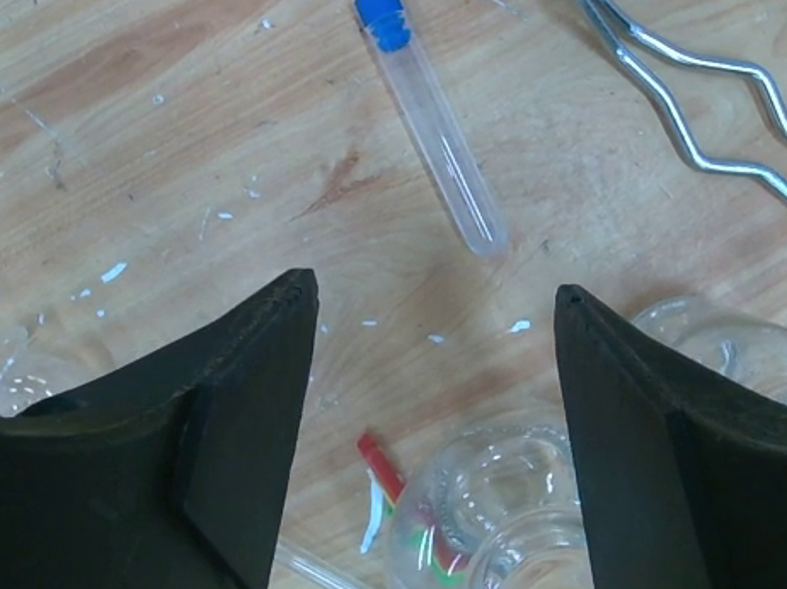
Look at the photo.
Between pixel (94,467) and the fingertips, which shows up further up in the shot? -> The fingertips.
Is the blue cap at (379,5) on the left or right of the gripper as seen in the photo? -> Left.
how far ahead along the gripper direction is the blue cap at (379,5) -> Approx. 0.085 m.
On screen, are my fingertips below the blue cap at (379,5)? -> Yes.
